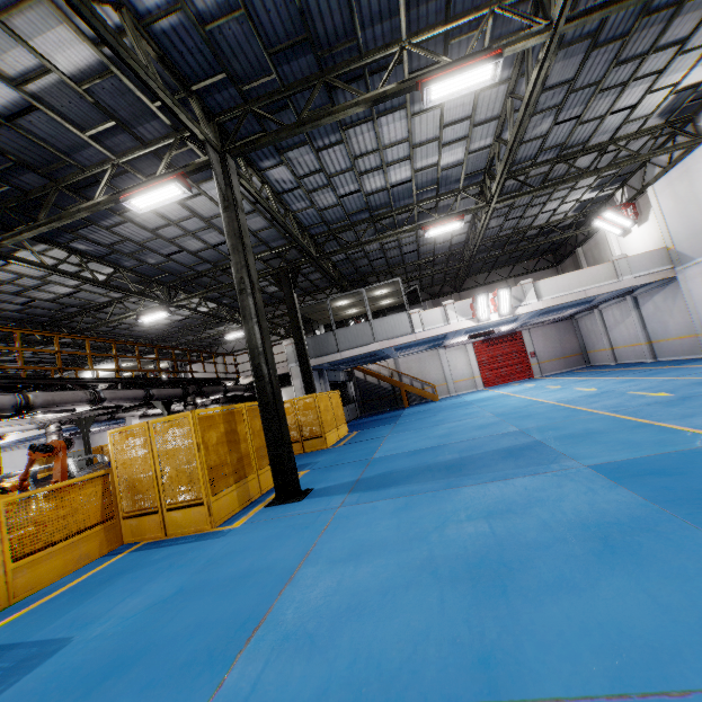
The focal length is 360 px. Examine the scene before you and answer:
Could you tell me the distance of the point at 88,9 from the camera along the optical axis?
17.2 feet

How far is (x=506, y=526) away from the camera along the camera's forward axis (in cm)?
414

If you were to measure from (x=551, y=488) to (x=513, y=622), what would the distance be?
2.85 m

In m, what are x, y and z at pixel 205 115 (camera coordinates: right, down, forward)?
(-3.44, -5.56, 8.52)

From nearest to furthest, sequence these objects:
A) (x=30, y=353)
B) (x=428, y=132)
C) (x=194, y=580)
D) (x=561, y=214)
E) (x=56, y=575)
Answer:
(x=194, y=580)
(x=56, y=575)
(x=428, y=132)
(x=561, y=214)
(x=30, y=353)

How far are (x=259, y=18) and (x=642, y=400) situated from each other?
12.5 metres

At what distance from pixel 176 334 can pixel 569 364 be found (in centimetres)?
2983

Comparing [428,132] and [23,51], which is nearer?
[23,51]

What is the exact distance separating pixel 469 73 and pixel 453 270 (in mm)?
20435

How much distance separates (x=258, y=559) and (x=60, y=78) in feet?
31.6

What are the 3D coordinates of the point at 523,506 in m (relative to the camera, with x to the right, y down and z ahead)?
(2.19, 1.98, 4.59)

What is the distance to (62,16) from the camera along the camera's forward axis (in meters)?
6.08

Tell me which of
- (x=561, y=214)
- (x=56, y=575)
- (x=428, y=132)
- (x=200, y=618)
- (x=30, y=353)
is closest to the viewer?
(x=200, y=618)

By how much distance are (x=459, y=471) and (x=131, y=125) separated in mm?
10652

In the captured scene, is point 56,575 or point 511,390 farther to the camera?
point 511,390

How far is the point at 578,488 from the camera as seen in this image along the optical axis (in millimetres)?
4764

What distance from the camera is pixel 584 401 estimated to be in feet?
38.0

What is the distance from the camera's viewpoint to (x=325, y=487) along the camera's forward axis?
7.99 meters

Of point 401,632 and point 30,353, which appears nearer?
point 401,632

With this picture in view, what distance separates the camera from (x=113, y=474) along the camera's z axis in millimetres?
7222

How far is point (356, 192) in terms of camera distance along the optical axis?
13428mm

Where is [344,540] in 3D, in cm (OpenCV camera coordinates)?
(-9, 253, 480)

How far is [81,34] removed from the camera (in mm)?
6401
